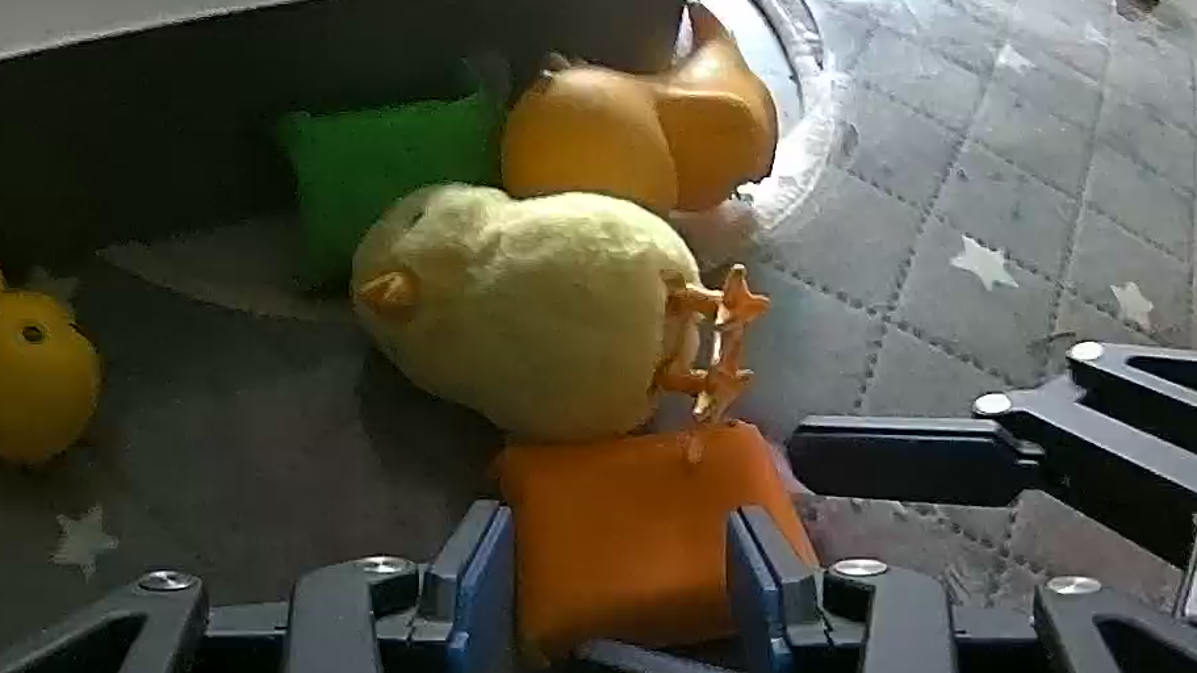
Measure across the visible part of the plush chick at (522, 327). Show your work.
Actual span ≈ 4.9 cm
Edge pixels: (514, 437), (532, 199)
Apparent span = √((532 - 514)² + (437 - 199)²) = 239 px
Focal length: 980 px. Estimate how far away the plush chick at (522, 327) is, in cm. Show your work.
Distance from the camera = focal length × actual span / apparent span = 980 × 4.9 / 239 = 20.1 cm
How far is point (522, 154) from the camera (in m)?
0.230
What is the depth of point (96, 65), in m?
0.195
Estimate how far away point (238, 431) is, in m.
0.209
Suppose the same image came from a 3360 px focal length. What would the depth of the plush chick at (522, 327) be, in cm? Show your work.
Distance from the camera = focal length × actual span / apparent span = 3360 × 4.9 / 239 = 68.9 cm
